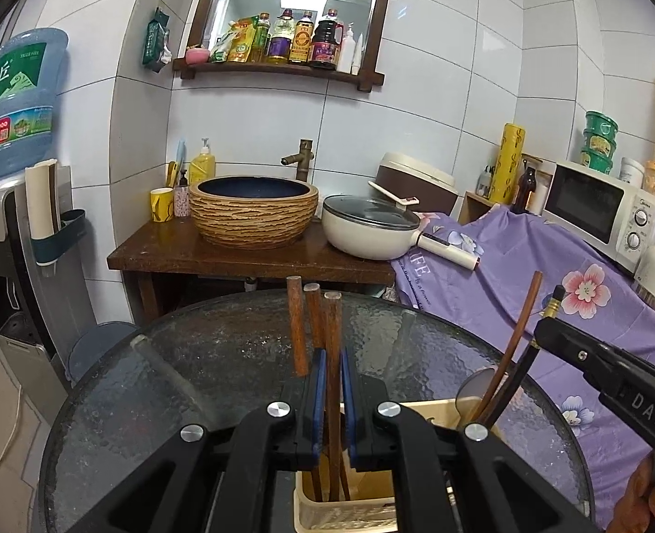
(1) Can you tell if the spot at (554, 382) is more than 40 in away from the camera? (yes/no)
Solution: no
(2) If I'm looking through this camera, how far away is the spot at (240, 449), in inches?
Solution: 2.4 in
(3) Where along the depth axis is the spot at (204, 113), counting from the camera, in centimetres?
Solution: 87.7 cm
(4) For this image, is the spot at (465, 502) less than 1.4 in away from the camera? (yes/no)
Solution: no
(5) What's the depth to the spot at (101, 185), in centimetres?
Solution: 56.5 cm
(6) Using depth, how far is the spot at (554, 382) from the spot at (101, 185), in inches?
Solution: 51.1 in
